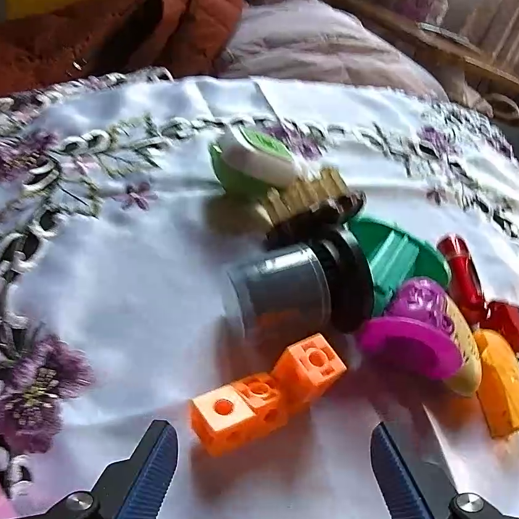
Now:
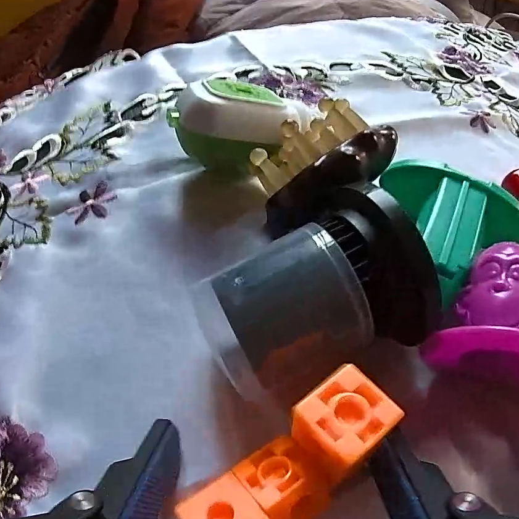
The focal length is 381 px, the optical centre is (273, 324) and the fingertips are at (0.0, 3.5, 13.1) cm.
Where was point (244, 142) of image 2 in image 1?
[264, 182]
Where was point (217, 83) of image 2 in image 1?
[249, 131]
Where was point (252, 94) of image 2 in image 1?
[273, 147]
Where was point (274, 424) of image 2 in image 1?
[255, 367]
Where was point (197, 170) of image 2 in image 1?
[218, 190]
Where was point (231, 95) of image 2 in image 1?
[260, 146]
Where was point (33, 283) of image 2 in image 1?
[83, 245]
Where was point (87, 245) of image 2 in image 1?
[130, 227]
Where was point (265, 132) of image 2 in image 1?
[278, 177]
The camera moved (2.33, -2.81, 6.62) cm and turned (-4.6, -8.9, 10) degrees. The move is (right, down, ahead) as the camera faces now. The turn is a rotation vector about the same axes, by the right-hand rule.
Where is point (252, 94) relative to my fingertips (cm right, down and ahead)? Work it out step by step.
In image 1: (273, 147)
Lens distortion: large, but it mostly cancels out here
With the camera's turn undone = (273, 147) rotated by (4.6, 8.9, -10) degrees = (298, 105)
Shift in x = 298 - 252 = 46 px
Pixels from centre = 298 - 273 = 25 px
Depth = (focal length * move right - pixels from centre * move ahead) / shift = (381 * 2.33 - 25 * 6.62) / 46 = (887.73 - 165.5) / 46 = 722.23 / 46 = 15.7 cm
Right of the camera ≈ -1.0 cm
Down from the camera ≈ -11.0 cm
From the fingertips = (right, down, depth) - fingertips = (-1.0, -11.0, 15.7) - (0.0, 3.5, 13.1) = (-1.0, -14.5, 2.6) cm
Between the fingers? no
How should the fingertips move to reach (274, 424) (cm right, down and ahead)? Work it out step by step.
In image 1: (255, 367)
Lens distortion: small
With the camera's turn undone = (255, 367) rotated by (4.6, 8.9, -10) degrees = (319, 334)
Shift in y = 334 - 424 = -90 px
Pixels from centre = 334 - 324 = 10 px
Depth = (focal length * move down - pixels from centre * move ahead) / shift = (381 * (-2.81) - 10 * 6.62) / (-90) = (-1070.61 - 66.2) / (-90) = -1136.81 / (-90) = 12.6 cm
Right of the camera = (x - centre x) * depth / focal length = (274 - 273) * 12.6 / 381 = 0.0 cm
Down from the camera = (y - centre y) * depth / focal length = (424 - 324) * 12.6 / 381 = 3.3 cm
From the fingertips = (right, down, depth) - fingertips = (0.0, 3.3, 12.6) - (0.0, 3.5, 13.1) = (0.0, -0.2, -0.5) cm
Between the fingers? yes
